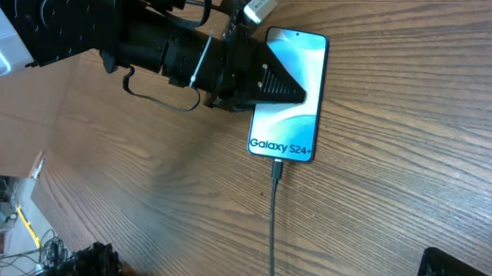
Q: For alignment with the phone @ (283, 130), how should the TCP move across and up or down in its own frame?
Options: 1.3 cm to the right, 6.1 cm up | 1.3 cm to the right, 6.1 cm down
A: 1.3 cm to the right, 6.1 cm down
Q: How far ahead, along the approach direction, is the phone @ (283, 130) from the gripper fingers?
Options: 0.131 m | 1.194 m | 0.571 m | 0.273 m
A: 0.273 m
